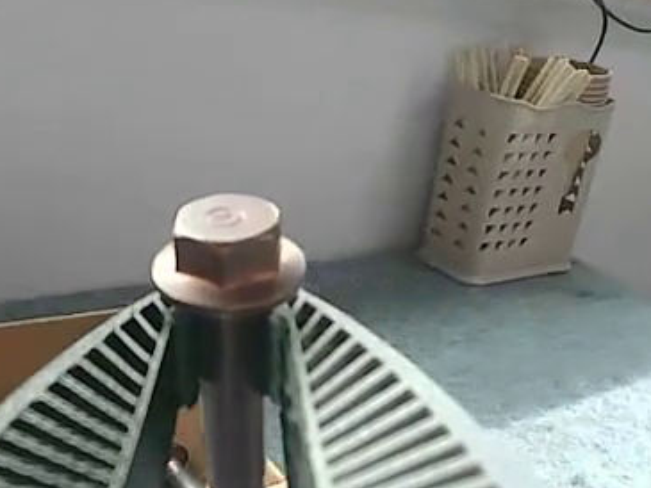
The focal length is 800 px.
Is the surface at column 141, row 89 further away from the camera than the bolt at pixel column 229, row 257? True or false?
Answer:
true
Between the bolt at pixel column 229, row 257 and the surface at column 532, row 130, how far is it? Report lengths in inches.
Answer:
Roughly 22.5 in in a straight line.
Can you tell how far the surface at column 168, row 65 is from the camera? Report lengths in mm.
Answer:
Depth: 507 mm.
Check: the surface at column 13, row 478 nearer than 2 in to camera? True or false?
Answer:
false
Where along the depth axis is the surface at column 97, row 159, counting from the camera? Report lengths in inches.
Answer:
It's roughly 19.9 in from the lens.
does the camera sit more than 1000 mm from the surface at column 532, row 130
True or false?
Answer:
false
